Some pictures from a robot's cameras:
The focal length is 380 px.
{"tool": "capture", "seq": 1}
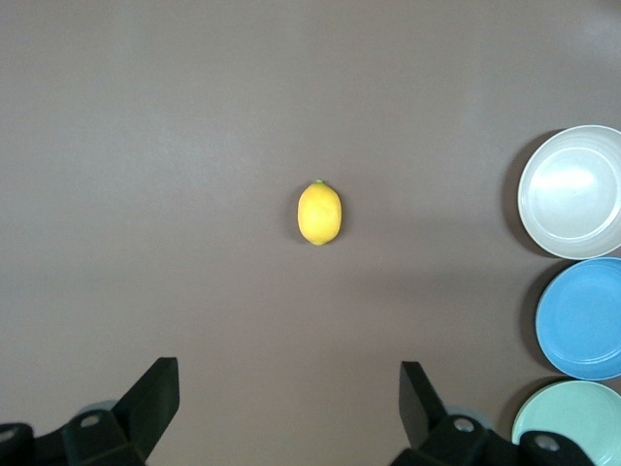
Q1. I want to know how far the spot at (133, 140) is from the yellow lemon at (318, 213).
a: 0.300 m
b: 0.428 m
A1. a: 0.300 m

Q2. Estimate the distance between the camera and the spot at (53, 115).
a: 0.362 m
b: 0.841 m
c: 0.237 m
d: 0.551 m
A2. d: 0.551 m

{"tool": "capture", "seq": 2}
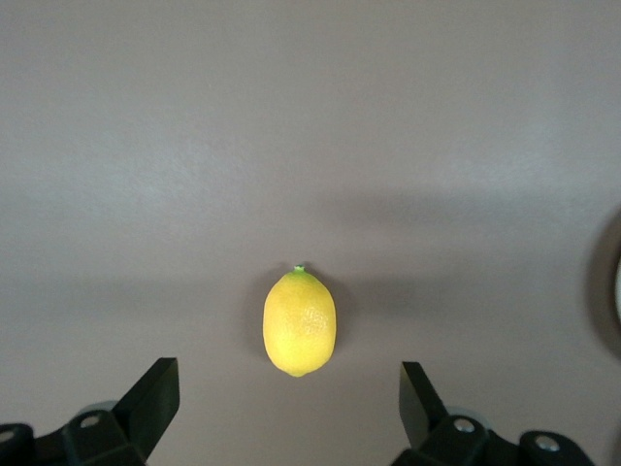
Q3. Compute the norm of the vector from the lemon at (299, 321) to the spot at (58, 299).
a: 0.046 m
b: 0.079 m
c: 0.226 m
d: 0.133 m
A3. c: 0.226 m

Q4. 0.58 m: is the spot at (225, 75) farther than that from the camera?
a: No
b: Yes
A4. a: No

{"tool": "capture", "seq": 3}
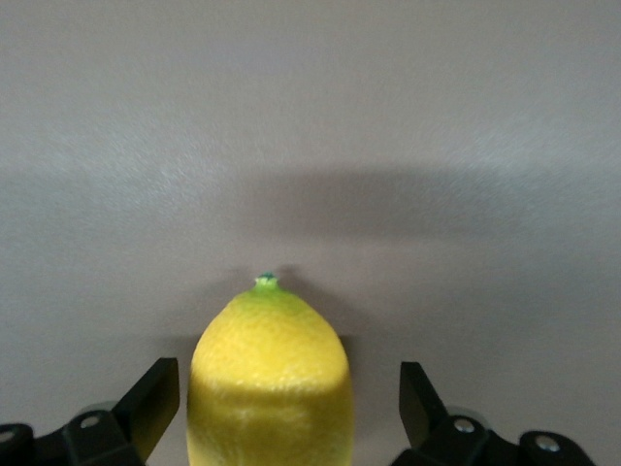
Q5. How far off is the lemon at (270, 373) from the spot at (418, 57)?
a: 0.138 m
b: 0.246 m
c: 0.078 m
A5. a: 0.138 m

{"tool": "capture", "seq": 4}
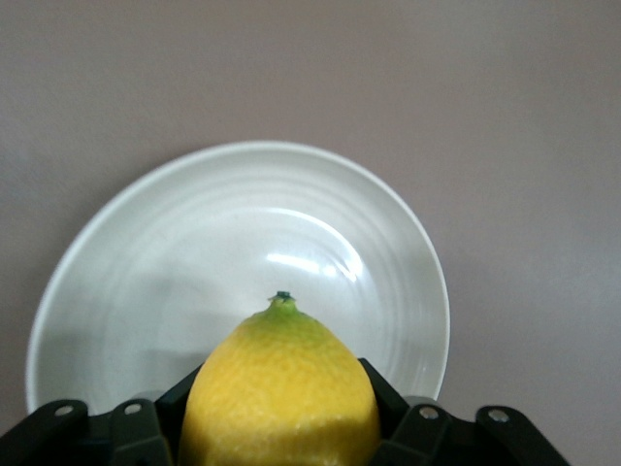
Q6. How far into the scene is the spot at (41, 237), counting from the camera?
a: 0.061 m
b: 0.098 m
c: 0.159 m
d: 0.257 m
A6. c: 0.159 m

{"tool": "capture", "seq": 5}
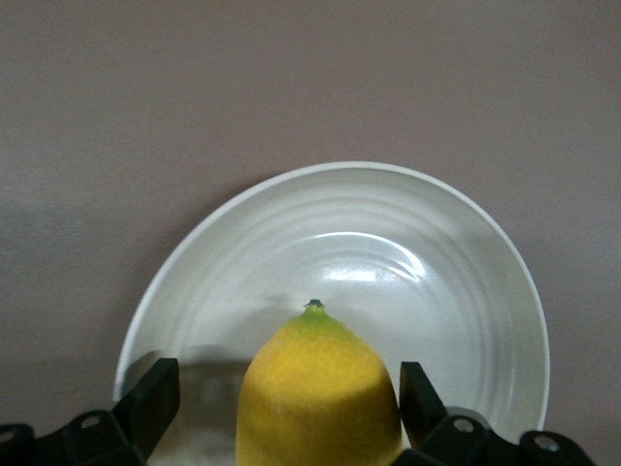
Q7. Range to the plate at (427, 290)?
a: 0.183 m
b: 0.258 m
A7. a: 0.183 m

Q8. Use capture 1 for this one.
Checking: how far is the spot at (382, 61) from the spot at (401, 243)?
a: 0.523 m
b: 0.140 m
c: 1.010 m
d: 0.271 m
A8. d: 0.271 m

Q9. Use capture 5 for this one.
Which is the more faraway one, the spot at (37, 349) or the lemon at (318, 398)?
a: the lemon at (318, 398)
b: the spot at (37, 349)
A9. b: the spot at (37, 349)

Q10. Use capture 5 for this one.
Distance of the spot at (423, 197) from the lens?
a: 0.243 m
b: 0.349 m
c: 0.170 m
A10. c: 0.170 m

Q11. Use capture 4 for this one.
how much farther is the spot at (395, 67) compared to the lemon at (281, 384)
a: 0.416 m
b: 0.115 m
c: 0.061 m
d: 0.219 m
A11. b: 0.115 m

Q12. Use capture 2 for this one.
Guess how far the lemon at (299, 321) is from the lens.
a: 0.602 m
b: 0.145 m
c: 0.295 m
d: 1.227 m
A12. c: 0.295 m

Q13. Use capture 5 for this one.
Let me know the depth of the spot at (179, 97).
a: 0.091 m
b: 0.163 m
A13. b: 0.163 m

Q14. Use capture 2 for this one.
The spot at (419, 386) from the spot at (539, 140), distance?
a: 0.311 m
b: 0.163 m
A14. a: 0.311 m

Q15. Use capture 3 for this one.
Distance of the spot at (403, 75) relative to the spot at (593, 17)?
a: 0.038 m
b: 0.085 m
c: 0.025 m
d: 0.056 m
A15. b: 0.085 m

